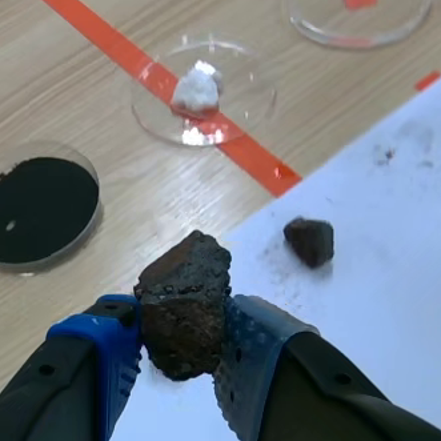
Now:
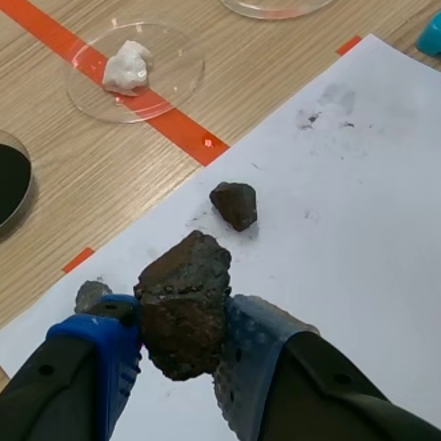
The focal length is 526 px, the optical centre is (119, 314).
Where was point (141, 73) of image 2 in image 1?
[213, 96]
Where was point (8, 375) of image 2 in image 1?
hidden
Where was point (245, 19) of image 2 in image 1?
[319, 46]
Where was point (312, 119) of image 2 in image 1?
[389, 155]
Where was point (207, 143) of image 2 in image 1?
[279, 173]
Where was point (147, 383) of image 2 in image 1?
[216, 420]
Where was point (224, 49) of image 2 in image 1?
[297, 76]
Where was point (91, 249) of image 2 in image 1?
hidden
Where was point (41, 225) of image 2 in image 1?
[107, 247]
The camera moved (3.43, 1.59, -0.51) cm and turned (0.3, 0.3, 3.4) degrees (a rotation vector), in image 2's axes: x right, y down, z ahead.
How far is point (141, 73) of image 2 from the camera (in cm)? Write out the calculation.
In image 1: (213, 96)
Lens distortion: small
With the camera's turn undone = (213, 96) rotated by (-0.3, -0.3, -3.4) degrees = (197, 94)
Shift in x = 197 - 141 = 56 px
Pixels from centre = 197 - 119 = 78 px
Depth = (focal length · move right - pixels from centre · move ahead) / shift = (526 · 3.43 - 78 · (-0.51)) / 56 = (1804.18 - (-39.78)) / 56 = 1843.96 / 56 = 32.9 cm
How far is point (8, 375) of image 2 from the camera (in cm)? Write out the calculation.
In image 1: hidden, so can't triangulate
Estimated depth ≈ 26.8 cm
